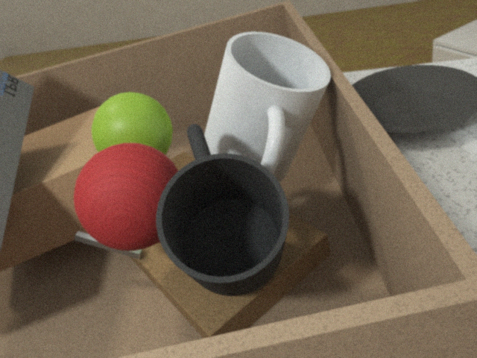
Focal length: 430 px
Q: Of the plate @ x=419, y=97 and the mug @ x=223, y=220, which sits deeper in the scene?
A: The plate.
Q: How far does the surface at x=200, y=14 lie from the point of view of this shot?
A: 3260 mm.
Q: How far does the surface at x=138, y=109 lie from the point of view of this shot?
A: 318 mm.
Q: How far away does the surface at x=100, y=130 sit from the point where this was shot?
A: 319 mm.
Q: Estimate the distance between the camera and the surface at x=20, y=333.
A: 339 mm.
